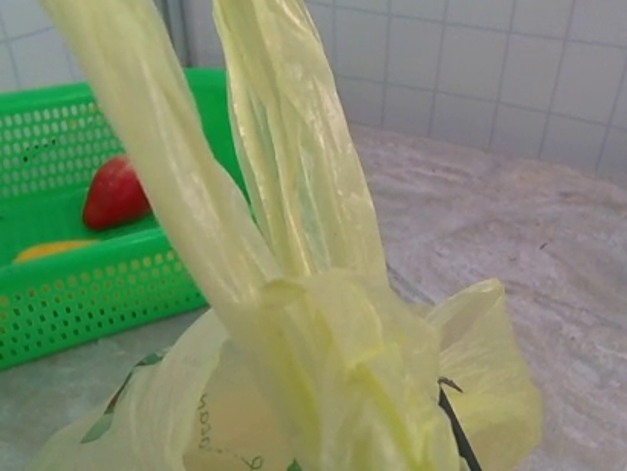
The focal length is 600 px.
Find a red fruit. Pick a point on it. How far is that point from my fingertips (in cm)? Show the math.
Where the fingertips would meet: pixel (404, 414), depth: about 9.6 cm
Red fruit: pixel (116, 201), depth: about 49.5 cm
Ahead = object depth - fingertip depth = 49.5 - 9.6 = 39.9 cm
Right of the fingertips: about -23.3 cm
Down from the fingertips: about -3.9 cm
Distance = sqrt(ahead^2 + right^2 + down^2) = sqrt(39.9^2 + (-23.3)^2 + (-3.9)^2) = 46.4 cm
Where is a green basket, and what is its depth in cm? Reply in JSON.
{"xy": [2, 165], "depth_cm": 51.4}
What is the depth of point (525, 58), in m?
0.701
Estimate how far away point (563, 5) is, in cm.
66.0
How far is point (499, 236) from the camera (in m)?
0.547
